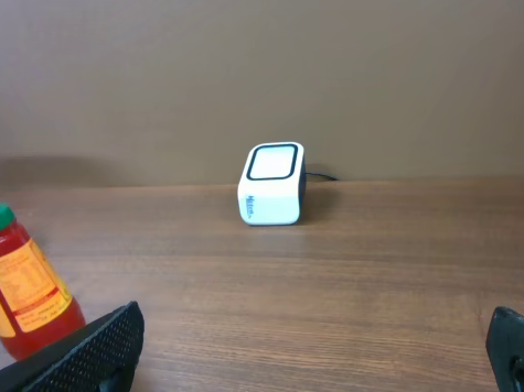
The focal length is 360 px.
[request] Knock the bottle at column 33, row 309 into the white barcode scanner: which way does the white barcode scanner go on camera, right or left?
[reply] right
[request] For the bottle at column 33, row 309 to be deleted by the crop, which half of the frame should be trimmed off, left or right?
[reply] left
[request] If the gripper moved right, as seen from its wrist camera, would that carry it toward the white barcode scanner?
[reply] no
